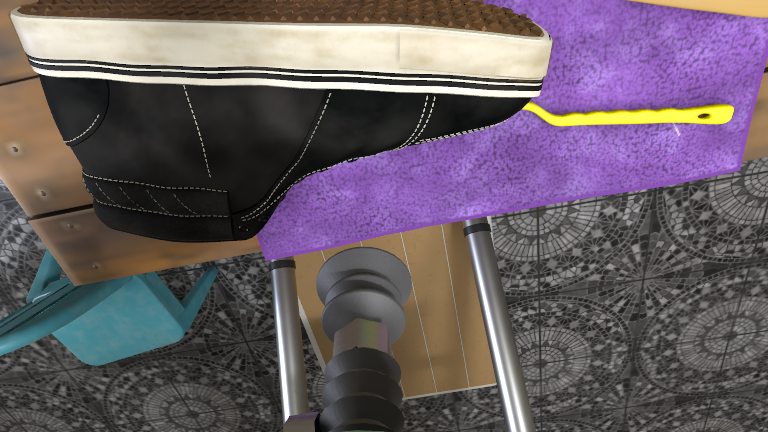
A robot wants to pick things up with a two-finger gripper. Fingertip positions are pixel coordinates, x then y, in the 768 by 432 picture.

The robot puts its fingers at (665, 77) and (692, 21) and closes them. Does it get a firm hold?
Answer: No

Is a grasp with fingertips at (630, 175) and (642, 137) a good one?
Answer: No

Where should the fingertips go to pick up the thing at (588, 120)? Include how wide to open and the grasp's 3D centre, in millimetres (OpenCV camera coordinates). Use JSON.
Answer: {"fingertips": [[617, 133], [630, 91]], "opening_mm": 32, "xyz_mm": [175, -75, 344]}

